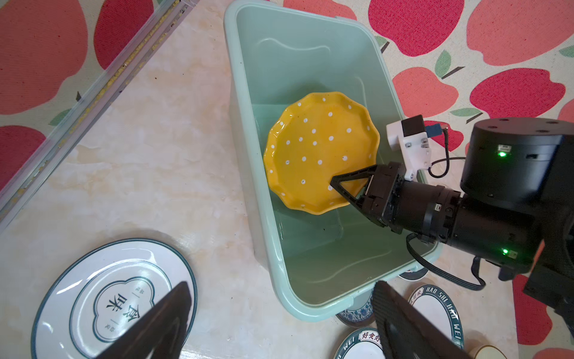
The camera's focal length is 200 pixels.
Q: In this photo, which way must the mint plastic bin at pixel 296,53 travel vertically to reach the yellow plate at pixel 323,138: up or down? Answer in JSON.
A: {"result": "down"}
Q: Relative to the white plate at pixel 361,344, where is the yellow plate at pixel 323,138 along the camera's left/right, up/down and forward/back axes? In inches, please. Use signs: + is right and down and forward. Answer in JSON.
A: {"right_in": -3.4, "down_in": -14.3, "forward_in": -2.1}
Q: Is the yellow plate at pixel 323,138 too broad to fit between fingers with a 10 in opening? Answer in JSON.
A: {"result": false}
